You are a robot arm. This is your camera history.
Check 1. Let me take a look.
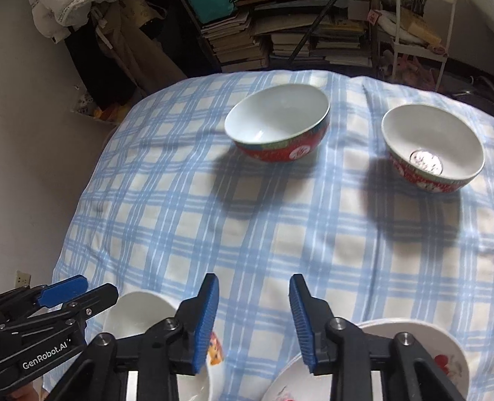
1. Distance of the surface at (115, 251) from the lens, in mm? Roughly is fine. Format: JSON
{"result_mm": 275}
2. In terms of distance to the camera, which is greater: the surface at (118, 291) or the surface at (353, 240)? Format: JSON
{"result": "surface at (118, 291)"}
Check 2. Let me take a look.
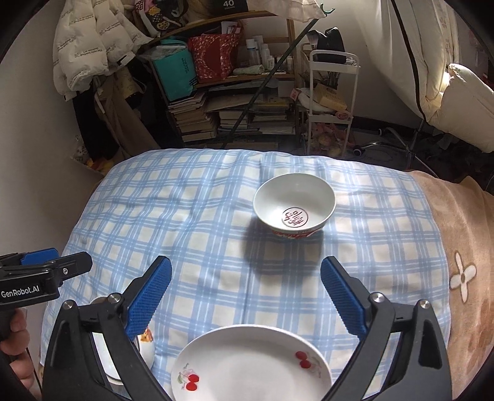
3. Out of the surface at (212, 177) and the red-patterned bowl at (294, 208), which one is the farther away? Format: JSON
{"result": "surface at (212, 177)"}
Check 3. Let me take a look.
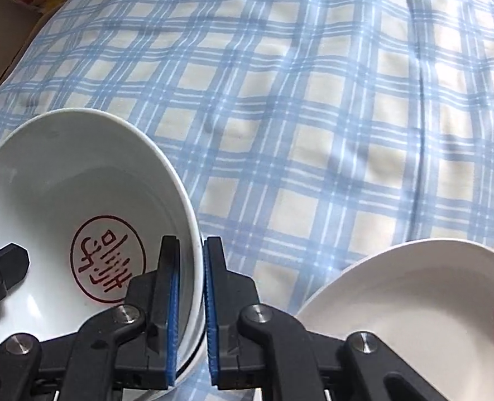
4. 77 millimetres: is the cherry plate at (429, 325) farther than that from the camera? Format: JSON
{"result": true}
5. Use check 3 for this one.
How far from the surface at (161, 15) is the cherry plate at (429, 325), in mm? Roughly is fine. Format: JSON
{"result_mm": 391}
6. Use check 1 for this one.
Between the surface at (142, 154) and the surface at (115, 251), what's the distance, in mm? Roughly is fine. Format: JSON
{"result_mm": 160}
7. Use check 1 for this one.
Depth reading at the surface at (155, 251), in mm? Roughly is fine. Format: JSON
{"result_mm": 249}
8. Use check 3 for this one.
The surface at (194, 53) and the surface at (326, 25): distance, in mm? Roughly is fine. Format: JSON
{"result_mm": 130}
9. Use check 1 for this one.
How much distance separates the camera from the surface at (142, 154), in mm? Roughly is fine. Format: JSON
{"result_mm": 346}
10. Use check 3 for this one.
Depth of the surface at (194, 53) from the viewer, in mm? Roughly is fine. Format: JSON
{"result_mm": 303}
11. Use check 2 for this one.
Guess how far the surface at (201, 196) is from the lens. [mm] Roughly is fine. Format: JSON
{"result_mm": 342}
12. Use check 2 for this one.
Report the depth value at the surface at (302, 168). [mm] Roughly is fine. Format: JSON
{"result_mm": 350}
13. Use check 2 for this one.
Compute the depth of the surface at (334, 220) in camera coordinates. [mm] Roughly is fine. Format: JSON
{"result_mm": 276}
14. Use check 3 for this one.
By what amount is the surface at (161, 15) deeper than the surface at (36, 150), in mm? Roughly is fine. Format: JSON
{"result_mm": 213}
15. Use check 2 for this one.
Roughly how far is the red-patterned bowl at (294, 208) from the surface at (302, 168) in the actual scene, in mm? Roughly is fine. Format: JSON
{"result_mm": 97}
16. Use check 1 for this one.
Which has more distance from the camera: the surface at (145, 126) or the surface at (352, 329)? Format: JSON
{"result": "surface at (145, 126)"}
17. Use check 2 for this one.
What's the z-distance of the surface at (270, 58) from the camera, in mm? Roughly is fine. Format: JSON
{"result_mm": 719}
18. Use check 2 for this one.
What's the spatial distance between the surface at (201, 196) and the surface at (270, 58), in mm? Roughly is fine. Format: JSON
{"result_mm": 814}
